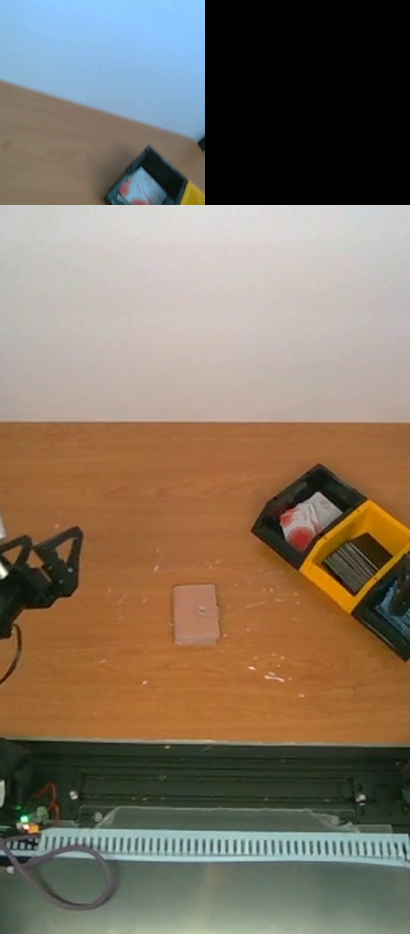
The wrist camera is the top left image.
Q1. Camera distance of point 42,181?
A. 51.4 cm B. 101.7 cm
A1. A.

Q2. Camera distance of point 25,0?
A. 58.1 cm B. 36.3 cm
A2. A.

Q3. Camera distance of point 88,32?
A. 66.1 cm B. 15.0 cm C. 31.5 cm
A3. A.

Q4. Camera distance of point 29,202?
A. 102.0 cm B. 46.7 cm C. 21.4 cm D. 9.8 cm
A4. B.

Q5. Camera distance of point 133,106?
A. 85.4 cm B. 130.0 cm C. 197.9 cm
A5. A.

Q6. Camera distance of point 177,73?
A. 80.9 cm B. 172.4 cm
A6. A.

